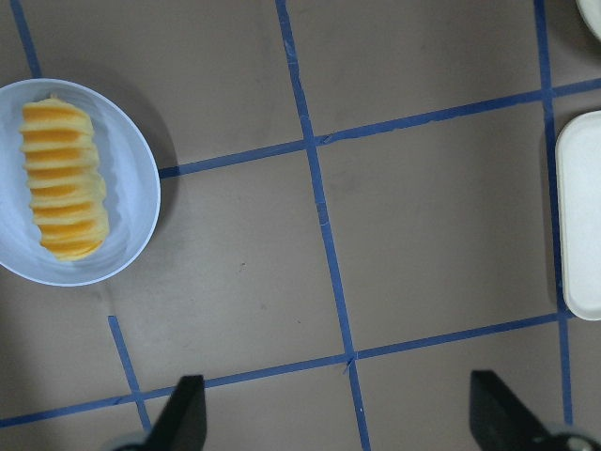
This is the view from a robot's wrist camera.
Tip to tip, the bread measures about 15 cm.
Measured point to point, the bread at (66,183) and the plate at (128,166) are 6 cm apart.
